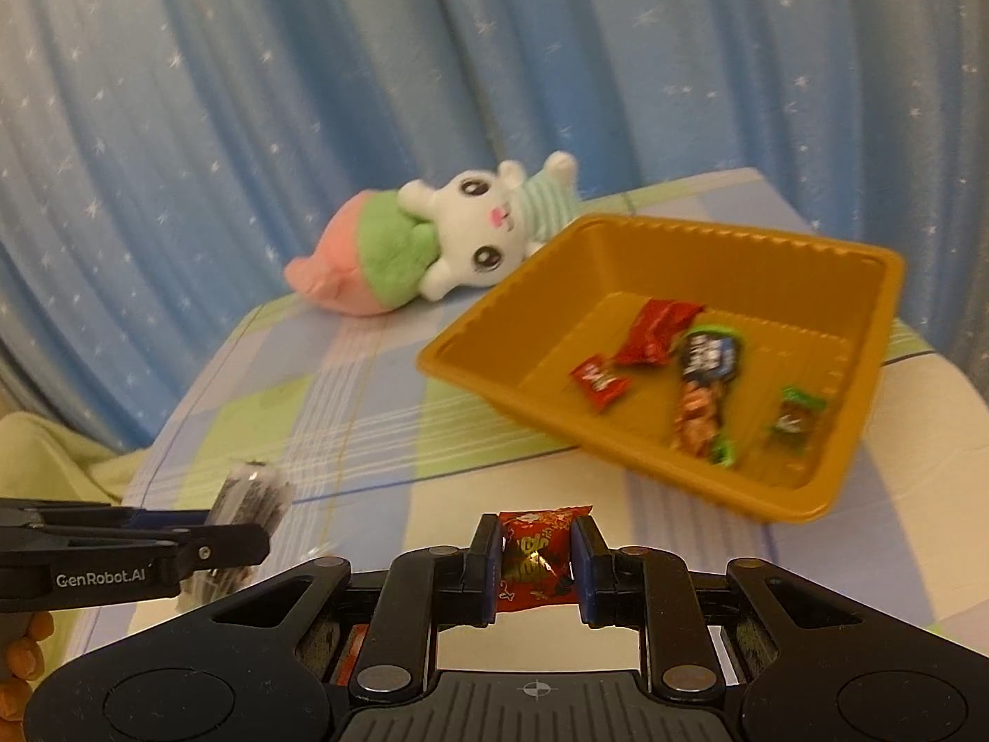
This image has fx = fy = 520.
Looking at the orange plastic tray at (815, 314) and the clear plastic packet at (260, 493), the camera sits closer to the clear plastic packet.
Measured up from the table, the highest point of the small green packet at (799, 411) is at 21 mm.
